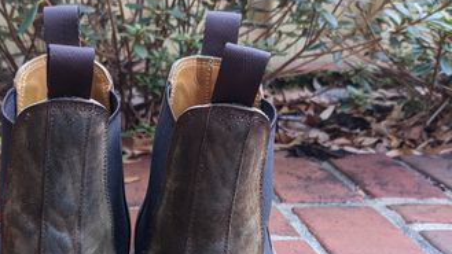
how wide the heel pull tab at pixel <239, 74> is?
2.0 cm.

